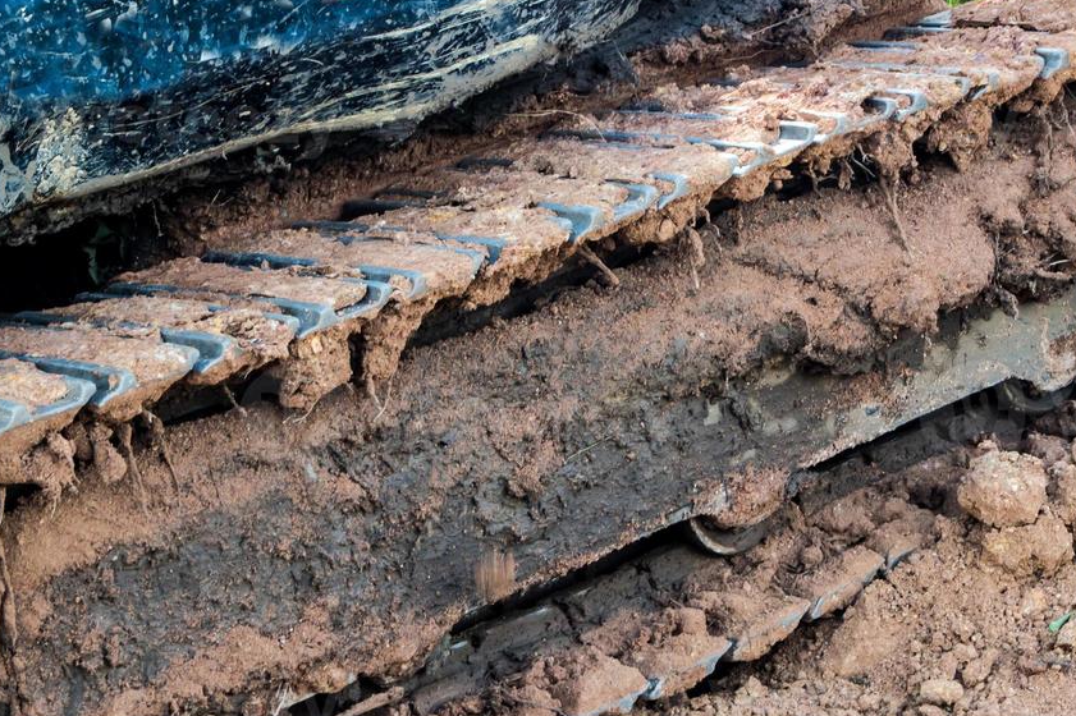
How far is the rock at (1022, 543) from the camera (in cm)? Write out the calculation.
Edges: (981, 545), (1074, 545)
Real size ≈ 20.6 cm
Apparent size = 1074 - 981 = 93 px
Focal length ≈ 1880 px
Distance from the camera = focal length · real size / apparent size = 1880 · 20.6 / 93 = 416.4 cm
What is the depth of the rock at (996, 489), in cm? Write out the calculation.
Edges: (956, 489), (1046, 489)
Real size ≈ 20.2 cm
Apparent size = 1046 - 956 = 90 px
Distance from the camera = focal length · real size / apparent size = 1880 · 20.2 / 90 = 422.0 cm
